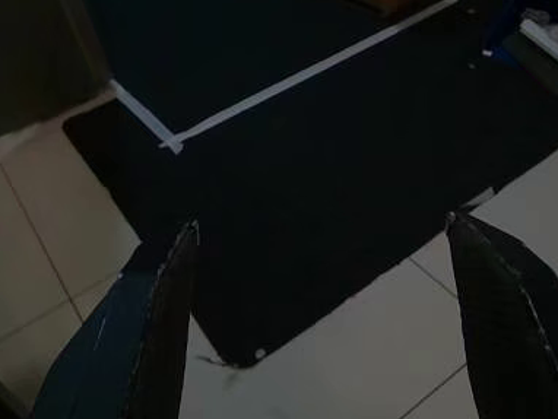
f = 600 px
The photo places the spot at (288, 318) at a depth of 1004 mm.
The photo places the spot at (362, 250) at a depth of 1079 mm.
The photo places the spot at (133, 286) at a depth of 89 mm.
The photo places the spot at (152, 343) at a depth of 80 mm.
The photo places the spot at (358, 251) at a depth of 1077 mm.
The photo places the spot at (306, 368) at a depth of 944 mm.
